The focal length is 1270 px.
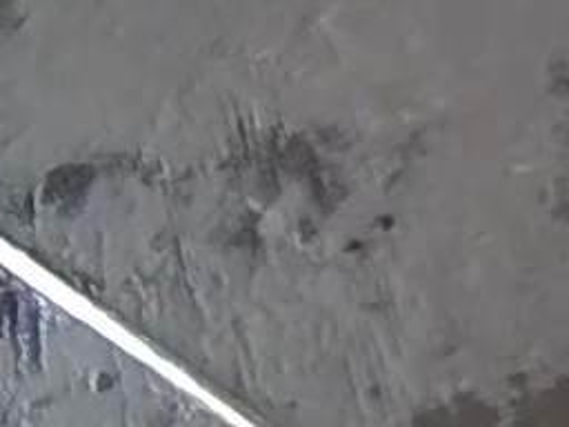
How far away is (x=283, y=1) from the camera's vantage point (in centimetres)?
96.0

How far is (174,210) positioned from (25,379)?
0.153 metres

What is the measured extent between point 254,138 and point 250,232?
78 millimetres

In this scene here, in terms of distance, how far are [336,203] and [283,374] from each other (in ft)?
0.428

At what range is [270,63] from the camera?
925mm

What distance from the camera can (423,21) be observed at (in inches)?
37.26

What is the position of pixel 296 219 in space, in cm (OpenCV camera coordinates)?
(0.8, 0.4, 84.4)

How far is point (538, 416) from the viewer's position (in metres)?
0.772

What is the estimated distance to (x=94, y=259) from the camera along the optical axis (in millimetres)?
827

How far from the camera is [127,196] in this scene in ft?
2.817

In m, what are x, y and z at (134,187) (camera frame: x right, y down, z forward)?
(-0.102, -0.017, 0.863)

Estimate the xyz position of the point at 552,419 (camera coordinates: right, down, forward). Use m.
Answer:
(0.163, 0.125, 0.771)

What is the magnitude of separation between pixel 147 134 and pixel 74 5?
13.8cm

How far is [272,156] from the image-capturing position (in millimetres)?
873

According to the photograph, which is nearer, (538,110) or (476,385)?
(476,385)

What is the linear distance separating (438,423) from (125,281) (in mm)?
220

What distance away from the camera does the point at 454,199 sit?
851 millimetres

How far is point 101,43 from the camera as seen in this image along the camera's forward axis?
94.3cm

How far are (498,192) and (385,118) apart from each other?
0.319 ft

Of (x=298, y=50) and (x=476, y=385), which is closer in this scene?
(x=476, y=385)
